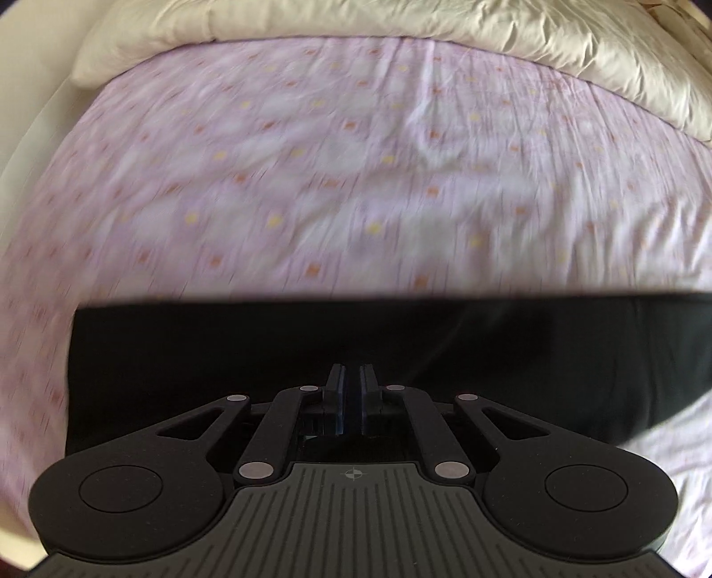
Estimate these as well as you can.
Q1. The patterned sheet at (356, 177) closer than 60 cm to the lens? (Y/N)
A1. Y

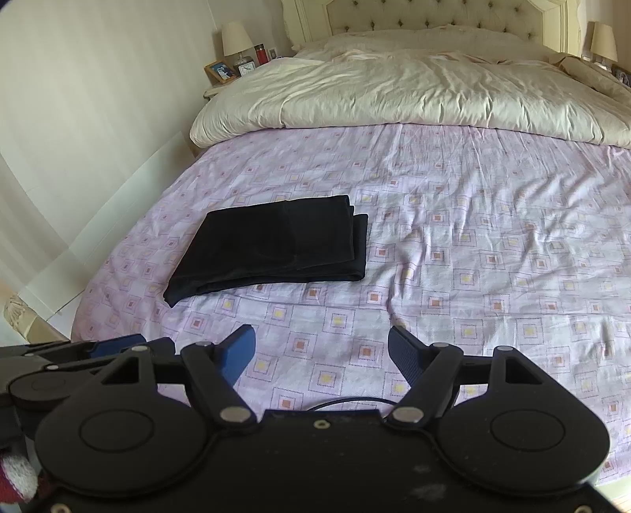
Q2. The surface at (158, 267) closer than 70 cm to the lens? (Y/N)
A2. Y

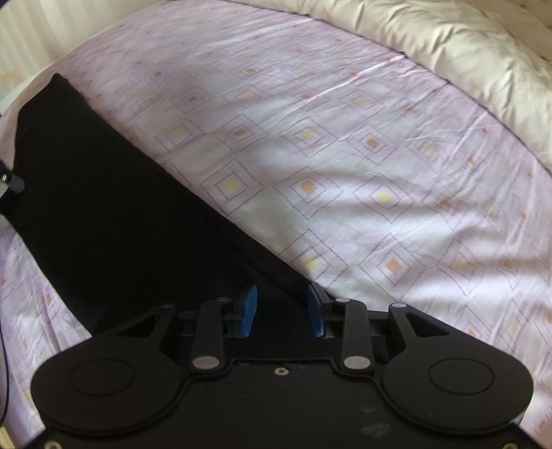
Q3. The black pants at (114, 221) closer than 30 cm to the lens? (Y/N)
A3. Y

